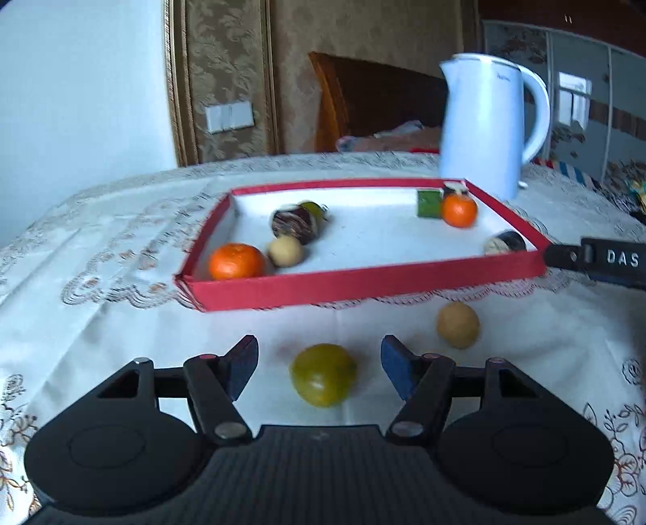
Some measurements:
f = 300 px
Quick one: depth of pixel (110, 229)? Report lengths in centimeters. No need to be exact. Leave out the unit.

38

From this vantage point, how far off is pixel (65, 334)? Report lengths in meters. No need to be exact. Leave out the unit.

0.19

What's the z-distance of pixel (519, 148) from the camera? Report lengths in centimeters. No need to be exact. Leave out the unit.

40

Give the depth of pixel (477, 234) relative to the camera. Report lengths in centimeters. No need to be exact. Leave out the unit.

31

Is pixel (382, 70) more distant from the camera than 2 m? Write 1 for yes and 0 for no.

0

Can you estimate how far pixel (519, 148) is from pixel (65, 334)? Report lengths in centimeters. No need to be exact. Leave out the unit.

65

